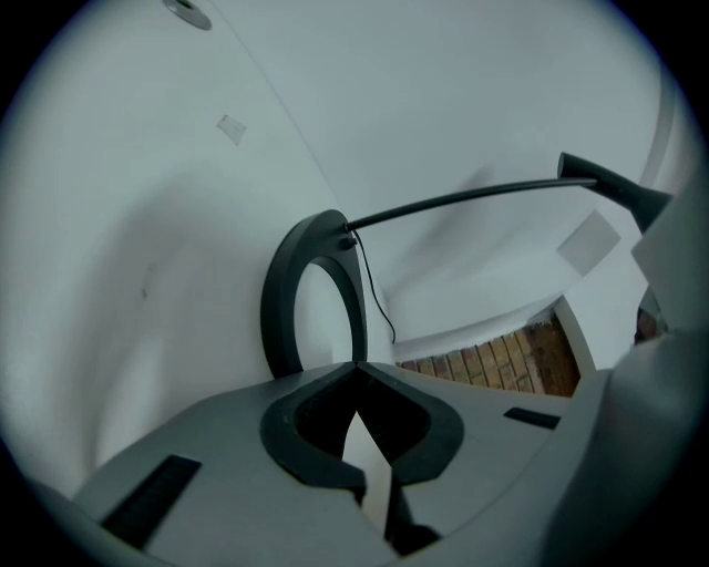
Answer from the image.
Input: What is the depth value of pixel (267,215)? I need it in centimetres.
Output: 9.5 centimetres
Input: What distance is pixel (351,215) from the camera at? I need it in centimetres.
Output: 28.4 centimetres
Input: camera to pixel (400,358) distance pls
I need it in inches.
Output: 21.6 inches
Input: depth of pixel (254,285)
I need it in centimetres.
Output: 7.7 centimetres
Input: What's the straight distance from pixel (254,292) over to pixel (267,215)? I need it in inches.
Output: 2.0 inches
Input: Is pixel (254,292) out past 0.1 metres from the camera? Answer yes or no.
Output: no
